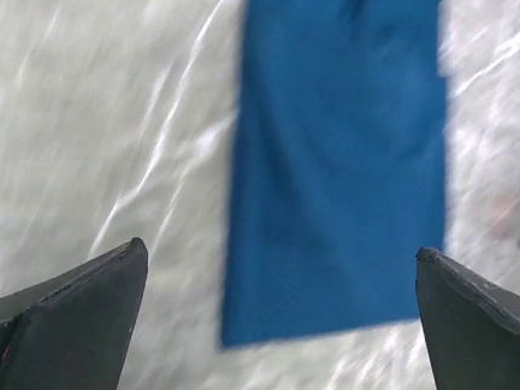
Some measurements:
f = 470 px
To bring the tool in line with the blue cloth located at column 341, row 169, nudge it right.
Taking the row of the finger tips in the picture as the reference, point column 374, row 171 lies above it.
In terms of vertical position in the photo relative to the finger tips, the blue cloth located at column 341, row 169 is further up.
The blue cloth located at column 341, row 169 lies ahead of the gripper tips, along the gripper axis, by 14.3 cm.
